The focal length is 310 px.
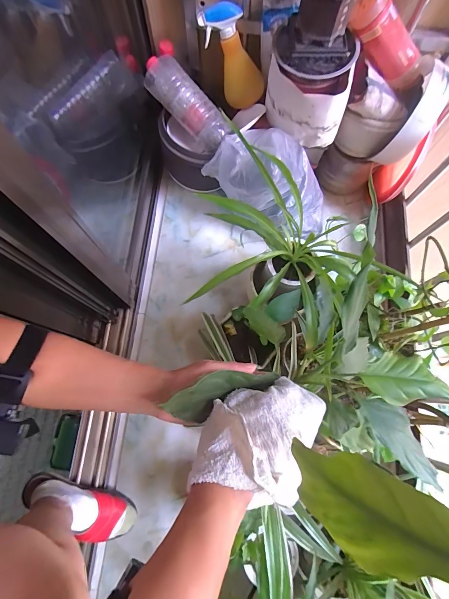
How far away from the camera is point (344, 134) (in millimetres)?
731

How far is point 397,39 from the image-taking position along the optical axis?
58.4 cm

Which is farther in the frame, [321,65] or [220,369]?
[321,65]

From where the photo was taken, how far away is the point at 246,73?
2.346ft

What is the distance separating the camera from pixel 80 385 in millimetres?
303

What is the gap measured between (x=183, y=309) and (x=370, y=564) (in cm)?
69.1

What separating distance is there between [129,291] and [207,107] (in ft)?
1.526

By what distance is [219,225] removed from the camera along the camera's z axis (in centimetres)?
87.2

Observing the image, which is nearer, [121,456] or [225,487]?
[225,487]

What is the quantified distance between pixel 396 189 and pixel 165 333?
0.676 metres

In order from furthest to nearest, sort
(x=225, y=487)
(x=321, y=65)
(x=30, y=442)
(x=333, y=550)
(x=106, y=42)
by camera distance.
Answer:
(x=30, y=442) > (x=106, y=42) > (x=321, y=65) > (x=333, y=550) > (x=225, y=487)

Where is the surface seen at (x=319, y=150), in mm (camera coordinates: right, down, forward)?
(246, -387, 805)

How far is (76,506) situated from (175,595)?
453 millimetres

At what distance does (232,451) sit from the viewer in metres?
0.302

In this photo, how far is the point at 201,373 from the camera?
13.15 inches

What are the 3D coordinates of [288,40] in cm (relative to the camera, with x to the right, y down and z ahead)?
(12.7, -51.8, 61.9)

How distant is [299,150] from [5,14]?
0.652m

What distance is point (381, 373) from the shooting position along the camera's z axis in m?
0.360

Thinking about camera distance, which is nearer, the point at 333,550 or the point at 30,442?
the point at 333,550

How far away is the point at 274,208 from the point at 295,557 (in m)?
0.708

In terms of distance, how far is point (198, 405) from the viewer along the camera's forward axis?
0.345 m

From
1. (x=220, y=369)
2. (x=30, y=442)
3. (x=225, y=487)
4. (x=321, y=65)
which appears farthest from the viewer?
(x=30, y=442)

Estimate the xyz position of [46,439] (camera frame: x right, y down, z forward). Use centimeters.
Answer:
(-64.1, 50.5, 111.8)
